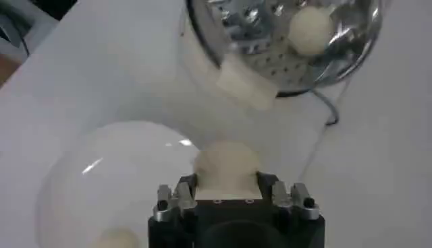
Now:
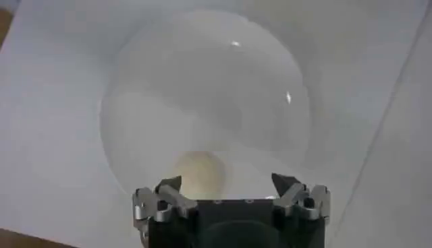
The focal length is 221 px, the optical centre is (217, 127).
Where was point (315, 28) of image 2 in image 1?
[234, 139]
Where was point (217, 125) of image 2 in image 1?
[140, 208]
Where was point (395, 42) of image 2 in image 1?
[295, 156]
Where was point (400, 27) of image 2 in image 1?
[300, 145]
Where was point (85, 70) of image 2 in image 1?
[37, 152]
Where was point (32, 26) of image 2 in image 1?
[1, 113]
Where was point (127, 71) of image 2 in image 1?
[72, 159]
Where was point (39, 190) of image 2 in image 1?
out of view
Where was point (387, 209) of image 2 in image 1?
out of view
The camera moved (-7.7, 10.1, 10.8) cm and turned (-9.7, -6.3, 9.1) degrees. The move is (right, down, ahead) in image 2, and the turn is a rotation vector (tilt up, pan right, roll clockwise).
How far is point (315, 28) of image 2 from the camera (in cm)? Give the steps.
In image 1: (234, 139)
Lens distortion: small
Corrected for the turn = (234, 139) rotated by (9.7, 6.3, -9.1) degrees = (258, 97)
Parallax in y = 97 - 28 = 69 px
Pixels from centre = 97 - 127 = -30 px
Depth = (focal length * move down - pixels from centre * move ahead) / parallax = (221 * 10.1 - (-30) * 10.8) / 69 = (2232.1 - (-324)) / 69 = 2556.1 / 69 = 37.0 cm
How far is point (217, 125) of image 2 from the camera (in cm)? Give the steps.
In image 1: (140, 208)
Lens distortion: small
Corrected for the turn = (140, 208) rotated by (9.7, 6.3, -9.1) degrees = (179, 174)
Parallax in y = 174 - 125 = 49 px
Pixels from centre = 174 - 127 = 47 px
Depth = (focal length * move down - pixels from centre * move ahead) / parallax = (221 * 10.1 - 47 * 10.8) / 49 = (2232.1 - 507.6) / 49 = 1724.5 / 49 = 35.2 cm
